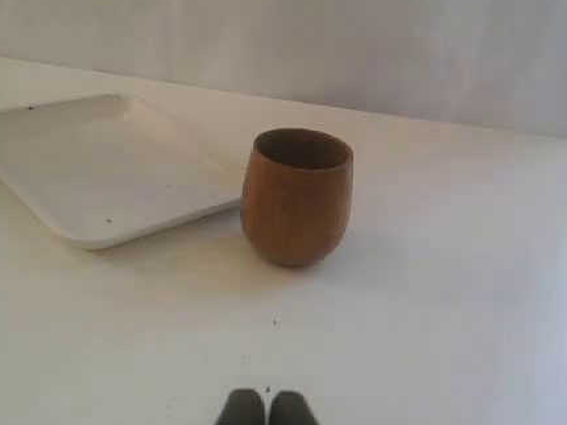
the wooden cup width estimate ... 2.8 inches
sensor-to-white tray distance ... 21.2 inches
